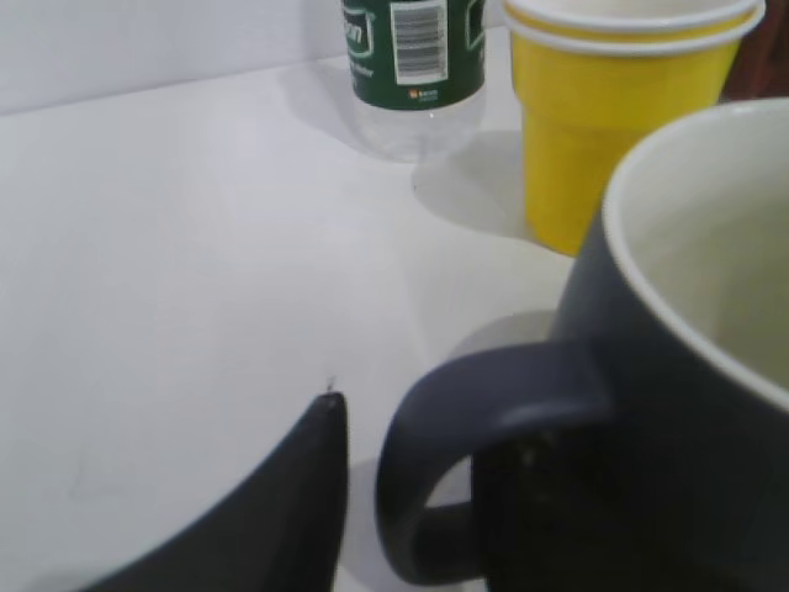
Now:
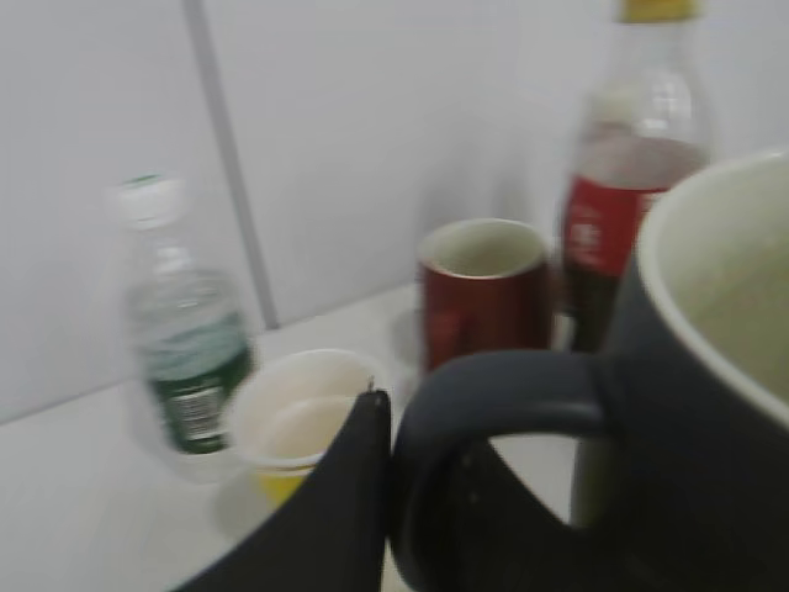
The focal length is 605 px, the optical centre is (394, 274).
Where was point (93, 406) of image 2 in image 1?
[240, 84]
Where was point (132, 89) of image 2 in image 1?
out of view
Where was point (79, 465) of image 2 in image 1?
[231, 134]
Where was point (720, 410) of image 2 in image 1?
on the gripper
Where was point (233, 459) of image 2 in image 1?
[436, 133]
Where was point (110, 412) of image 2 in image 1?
[262, 91]
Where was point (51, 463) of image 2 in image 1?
[196, 128]
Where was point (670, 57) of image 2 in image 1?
out of view
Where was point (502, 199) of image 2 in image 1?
out of view
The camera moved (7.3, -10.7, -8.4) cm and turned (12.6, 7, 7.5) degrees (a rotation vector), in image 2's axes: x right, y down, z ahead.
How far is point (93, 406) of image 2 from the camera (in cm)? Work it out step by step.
Match in image 1: (240, 84)
Lens distortion: small
With the camera's turn undone = (240, 84) rotated by (-12.6, -7, -7.5) degrees = (151, 244)
Shift in y = 244 − 406 = -162 px
Pixels from centre = 244 − 274 = -30 px
Depth = (focal length × move down − pixels from centre × move ahead) / shift = (605 × (-10.7) − (-30) × (-8.4)) / (-162) = (-6473.5 − 252) / (-162) = -6725.5 / (-162) = 41.5 cm
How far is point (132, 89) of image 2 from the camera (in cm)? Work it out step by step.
Match in image 1: out of view, so can't triangulate
Depth by eye ≈ 36.4 cm
